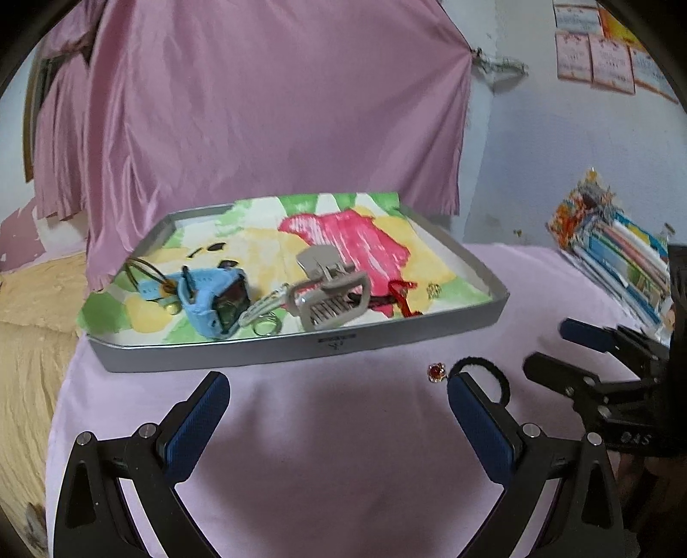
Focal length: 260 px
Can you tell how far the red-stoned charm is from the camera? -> roughly 0.175 m
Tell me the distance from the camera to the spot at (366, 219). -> roughly 0.354 m
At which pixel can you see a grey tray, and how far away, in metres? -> (301, 350), 0.165 m
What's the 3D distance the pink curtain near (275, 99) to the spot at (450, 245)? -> roughly 0.842 m
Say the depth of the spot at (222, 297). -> roughly 0.168 m
